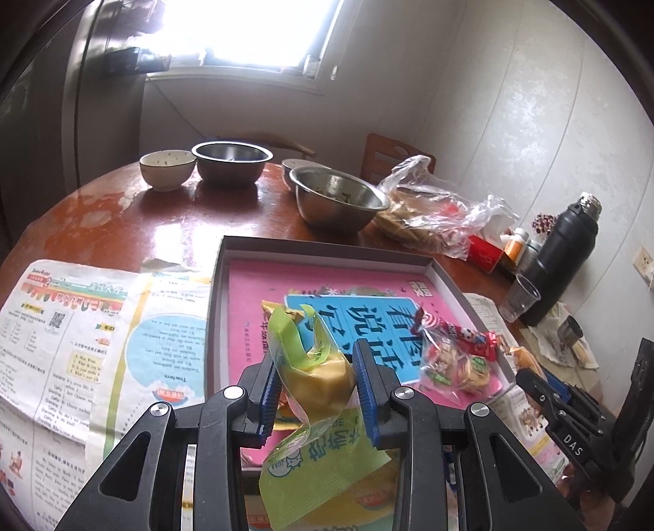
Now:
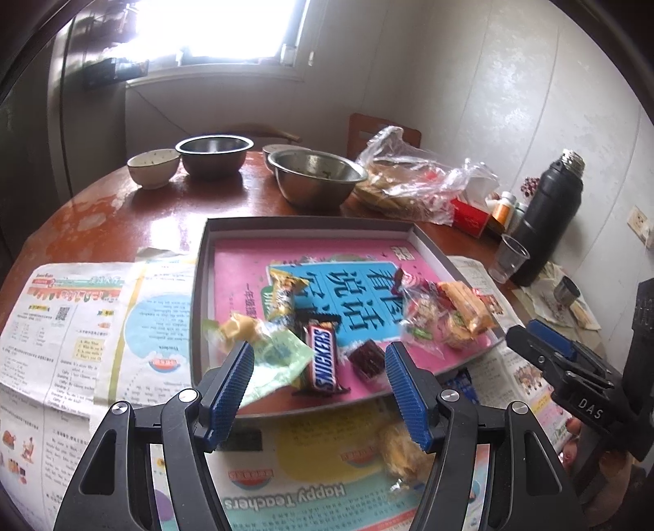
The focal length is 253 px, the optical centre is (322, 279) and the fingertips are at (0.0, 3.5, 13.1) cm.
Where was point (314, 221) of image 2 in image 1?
[335, 250]
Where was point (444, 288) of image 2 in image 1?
[464, 331]
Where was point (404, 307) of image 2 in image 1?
[424, 349]
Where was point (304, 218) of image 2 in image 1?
[325, 245]
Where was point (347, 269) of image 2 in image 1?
[367, 304]
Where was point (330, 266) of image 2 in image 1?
[350, 300]
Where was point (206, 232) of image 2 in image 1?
[222, 250]
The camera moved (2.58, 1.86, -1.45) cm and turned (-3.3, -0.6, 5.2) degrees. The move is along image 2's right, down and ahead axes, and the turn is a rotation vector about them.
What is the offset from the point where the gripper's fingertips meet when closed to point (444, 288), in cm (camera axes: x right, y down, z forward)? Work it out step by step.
Match in image 1: (464, 331)
Lens distortion: too large to triangulate
Depth by eye ~ 25.3 cm
Right of the camera ~ 13.4 cm
Down from the camera ~ 0.9 cm
From the fingertips = (right, down, depth) - fingertips = (13.4, 0.9, 25.3) - (0.0, 3.5, 13.1) = (13.4, -2.6, 12.2) cm
Between the fingers? no
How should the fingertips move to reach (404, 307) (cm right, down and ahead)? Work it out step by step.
Match in image 1: (424, 349)
Lens distortion: too large to triangulate
Depth by eye ~ 24.3 cm
Right of the camera ~ 8.3 cm
Down from the camera ~ 2.8 cm
From the fingertips = (right, down, depth) - fingertips = (8.3, 2.8, 24.3) - (0.0, 3.5, 13.1) = (8.3, -0.7, 11.2) cm
Between the fingers? no
